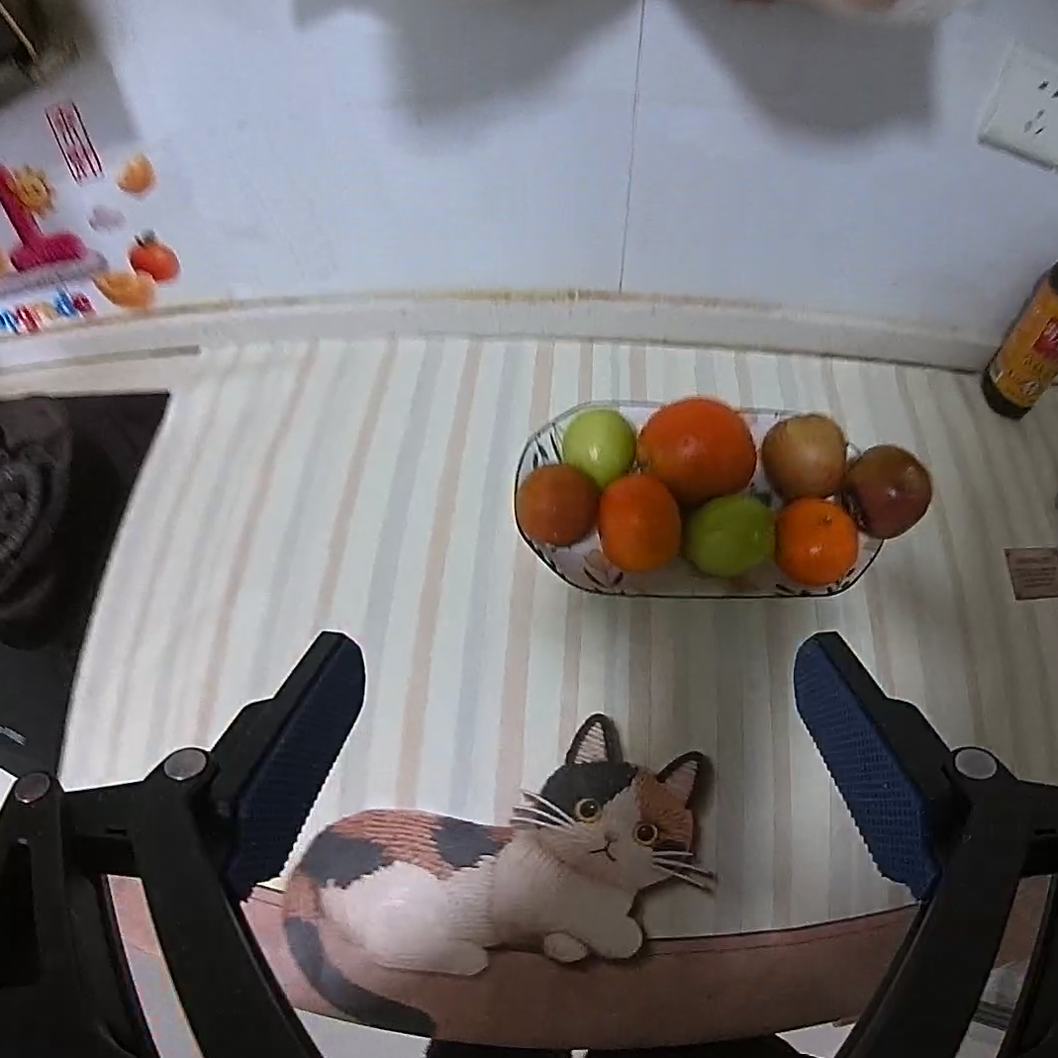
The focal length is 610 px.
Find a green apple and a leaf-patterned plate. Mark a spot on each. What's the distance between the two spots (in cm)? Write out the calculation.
Green apple: at (728, 539), depth ≈ 36.4 cm
Leaf-patterned plate: at (580, 566), depth ≈ 39.6 cm
Gap in the image plane ≈ 9.4 cm
Depth gap = 39.6 - 36.4 = 3.2 cm
Straight-line distance = √(gap in the image plane² + depth gap²) = √(9.4² + 3.2²) = 9.9 cm
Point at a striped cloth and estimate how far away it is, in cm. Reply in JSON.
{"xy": [316, 486], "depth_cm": 44.2}
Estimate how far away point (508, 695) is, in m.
0.363
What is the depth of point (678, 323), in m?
0.504
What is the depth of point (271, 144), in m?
0.360
